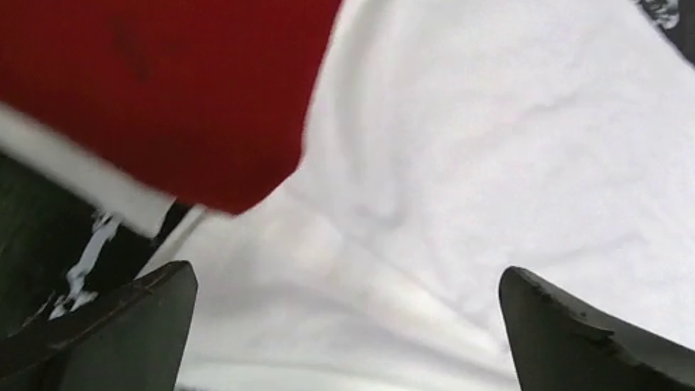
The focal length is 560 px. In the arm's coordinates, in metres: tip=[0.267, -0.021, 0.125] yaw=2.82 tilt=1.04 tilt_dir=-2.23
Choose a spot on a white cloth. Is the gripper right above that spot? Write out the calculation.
White cloth: pixel (142, 206)
Going straight down, the gripper lands at: (220, 269)
Gap right in the image ≈ -0.044 m
Gap up in the image ≈ 0.022 m
Image right, in the arm's axes = (cos(yaw), sin(yaw)) = (cos(2.82), sin(2.82)) = (-0.949, 0.316)
Image up, in the arm's axes = (-sin(yaw), cos(yaw)) = (-0.316, -0.949)
Move = gap right × image right + gap up × image up = -0.044 × (-0.949, 0.316) + 0.022 × (-0.316, -0.949) = (0.035, -0.035) m
Target = tip + move = (0.267, -0.021) + (0.035, -0.035) = (0.302, -0.056) m
Distance to move = √(0.035² + (-0.035)²) = 0.049 m
Lined up (within 0.02 m)? 0.049 ≥ 0.02, so no
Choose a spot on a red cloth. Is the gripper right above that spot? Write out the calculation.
Red cloth: pixel (145, 4)
Going straight down, the gripper lands at: (220, 269)
Gap right in the image ≈ -0.051 m
Gap up in the image ≈ 0.075 m
Image right, in the arm's axes = (cos(yaw), sin(yaw)) = (cos(2.82), sin(2.82)) = (-0.949, 0.316)
Image up, in the arm's axes = (-sin(yaw), cos(yaw)) = (-0.316, -0.949)
Move = gap right × image right + gap up × image up = -0.051 × (-0.949, 0.316) + 0.075 × (-0.316, -0.949) = (0.025, -0.087) m
Target = tip + move = (0.267, -0.021) + (0.025, -0.087) = (0.292, -0.108) m
Distance to move = √(0.025² + (-0.087)²) = 0.091 m
Lined up (within 0.02 m)? 0.091 ≥ 0.02, so no
